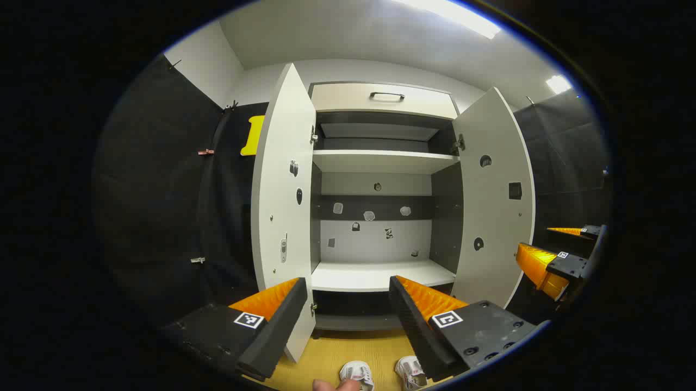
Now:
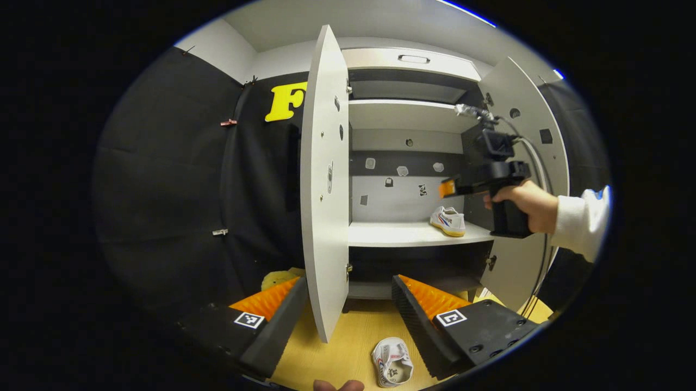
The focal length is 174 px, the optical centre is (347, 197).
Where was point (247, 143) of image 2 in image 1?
[223, 174]
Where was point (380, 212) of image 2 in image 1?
[347, 254]
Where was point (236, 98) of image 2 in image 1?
[215, 125]
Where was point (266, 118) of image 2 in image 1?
[242, 152]
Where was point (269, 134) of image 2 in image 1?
[245, 169]
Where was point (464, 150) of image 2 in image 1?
[433, 192]
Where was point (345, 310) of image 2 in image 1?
[315, 336]
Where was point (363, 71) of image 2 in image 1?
[333, 114]
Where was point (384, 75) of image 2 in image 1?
[354, 117]
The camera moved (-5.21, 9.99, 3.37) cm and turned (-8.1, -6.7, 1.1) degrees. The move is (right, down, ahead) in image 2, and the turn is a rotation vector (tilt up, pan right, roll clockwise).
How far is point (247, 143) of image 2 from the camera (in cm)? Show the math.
In image 1: (223, 174)
Lens distortion: too large to triangulate
Estimated depth: about 84.8 cm
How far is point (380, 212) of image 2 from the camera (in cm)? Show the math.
In image 1: (347, 254)
Lens distortion: too large to triangulate
Estimated depth: about 71.0 cm
